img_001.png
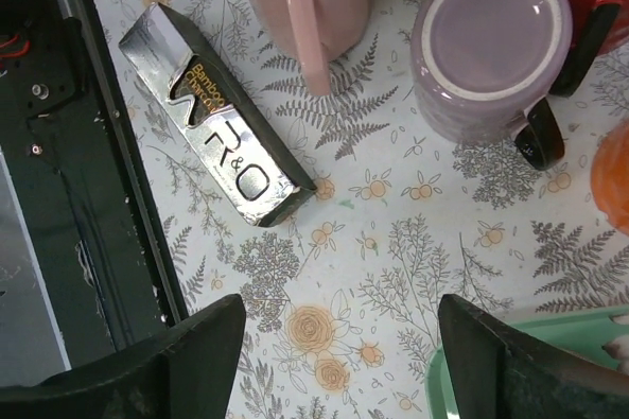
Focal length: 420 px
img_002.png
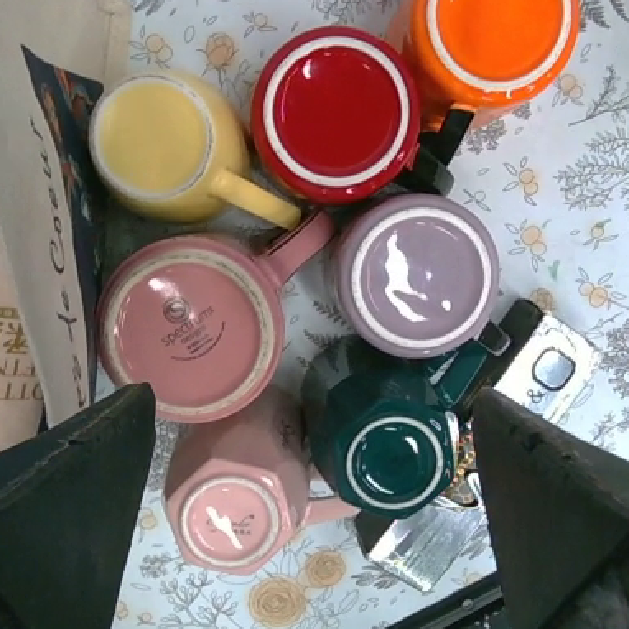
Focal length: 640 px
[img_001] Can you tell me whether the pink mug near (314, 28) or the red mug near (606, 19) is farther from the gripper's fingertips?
the red mug

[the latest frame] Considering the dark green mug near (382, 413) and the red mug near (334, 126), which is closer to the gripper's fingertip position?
the dark green mug

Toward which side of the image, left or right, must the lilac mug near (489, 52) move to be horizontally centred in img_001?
left

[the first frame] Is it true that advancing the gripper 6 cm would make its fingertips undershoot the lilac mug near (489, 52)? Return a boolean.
true

